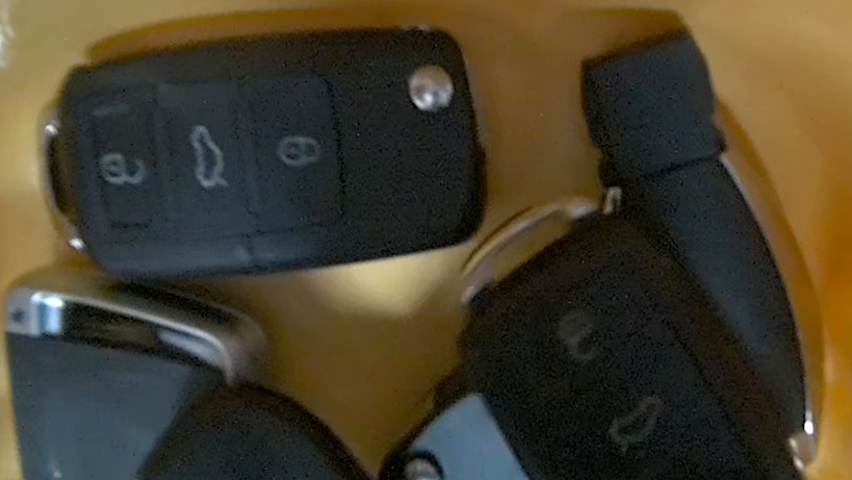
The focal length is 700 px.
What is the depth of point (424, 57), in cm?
10.7
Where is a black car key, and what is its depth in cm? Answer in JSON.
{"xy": [276, 152], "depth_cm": 10.5}
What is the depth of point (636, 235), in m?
0.10
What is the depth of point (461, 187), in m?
0.11
